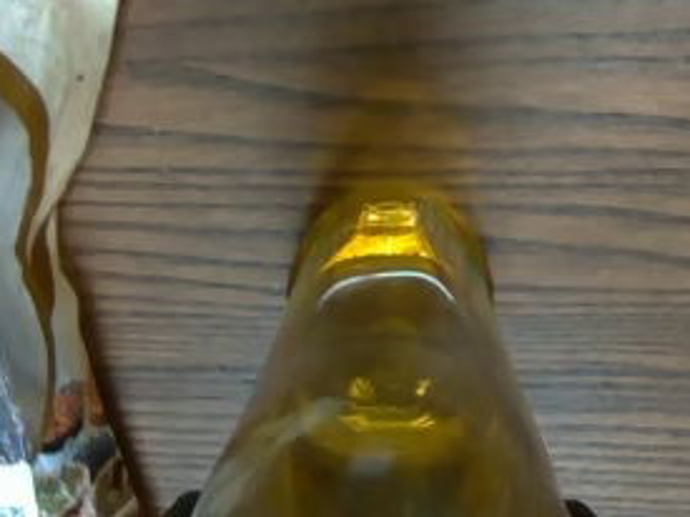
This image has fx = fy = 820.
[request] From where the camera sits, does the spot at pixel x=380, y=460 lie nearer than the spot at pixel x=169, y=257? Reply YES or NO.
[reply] YES.
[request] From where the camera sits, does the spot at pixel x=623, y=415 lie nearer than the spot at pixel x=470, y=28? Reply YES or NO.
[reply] NO.
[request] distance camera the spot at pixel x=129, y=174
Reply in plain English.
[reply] I'd estimate 189 mm.
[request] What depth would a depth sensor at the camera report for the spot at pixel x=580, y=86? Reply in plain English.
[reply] Depth: 172 mm.
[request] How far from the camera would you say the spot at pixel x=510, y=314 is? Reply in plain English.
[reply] That's 192 mm.
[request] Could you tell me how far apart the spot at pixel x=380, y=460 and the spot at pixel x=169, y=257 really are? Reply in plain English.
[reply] Roughly 134 mm.
